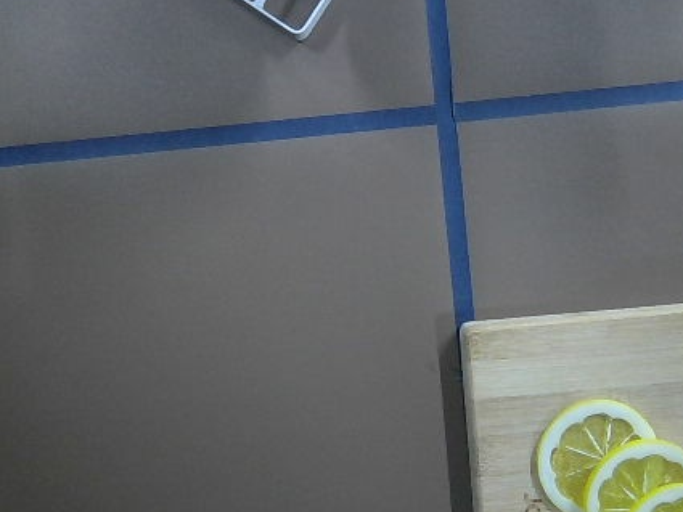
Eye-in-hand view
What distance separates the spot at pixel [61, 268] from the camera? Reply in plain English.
Depth: 382 mm.

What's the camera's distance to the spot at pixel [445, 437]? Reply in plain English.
I'd say 380 mm.

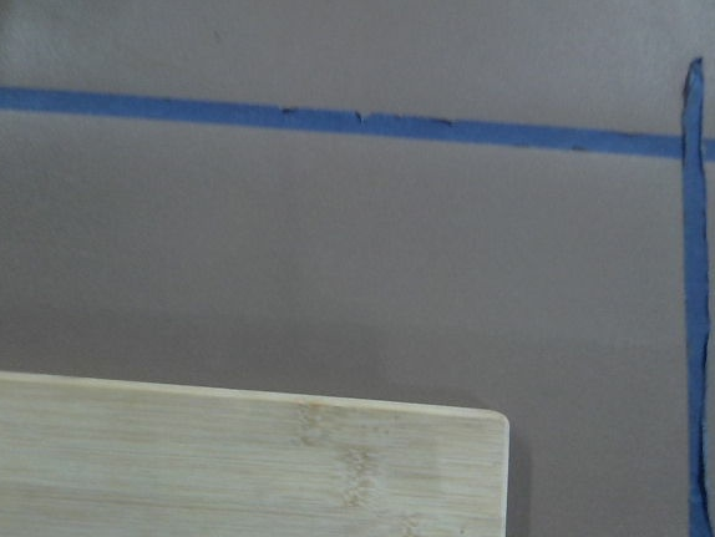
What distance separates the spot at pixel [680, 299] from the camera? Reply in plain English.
Depth: 223 mm.

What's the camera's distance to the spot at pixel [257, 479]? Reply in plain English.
I'd say 195 mm.

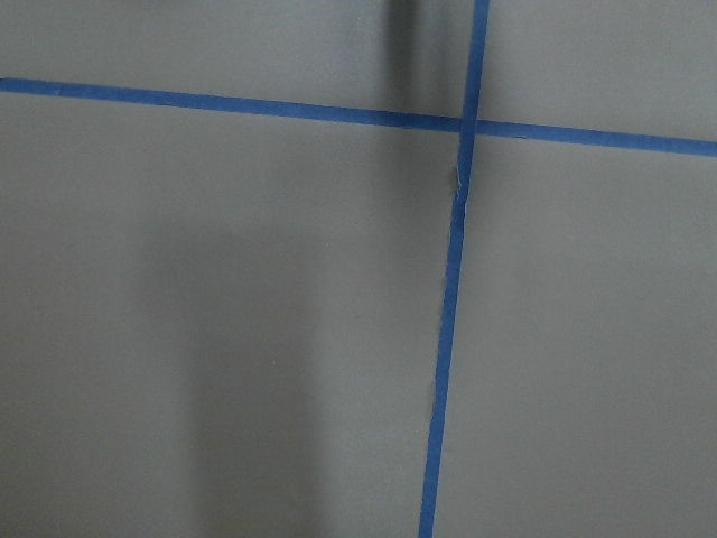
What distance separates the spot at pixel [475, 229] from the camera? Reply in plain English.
Depth: 358 mm.

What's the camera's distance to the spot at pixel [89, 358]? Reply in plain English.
I'd say 367 mm.

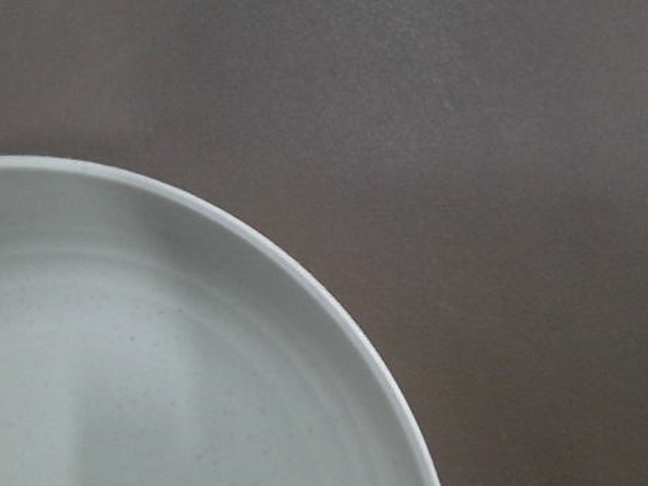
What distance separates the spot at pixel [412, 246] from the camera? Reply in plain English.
Depth: 168 mm.

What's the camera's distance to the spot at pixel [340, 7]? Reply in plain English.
I'd say 177 mm.

